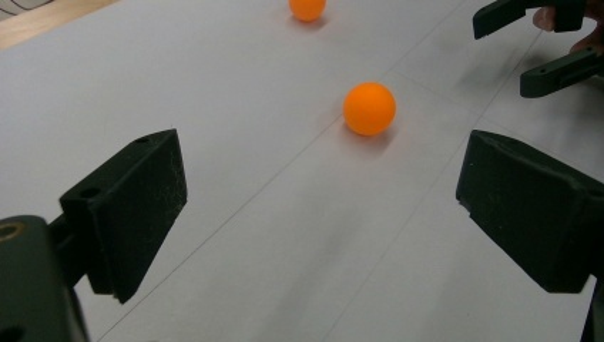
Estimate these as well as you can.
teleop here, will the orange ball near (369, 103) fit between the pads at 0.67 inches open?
No
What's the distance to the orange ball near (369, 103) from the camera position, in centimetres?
22.4 centimetres
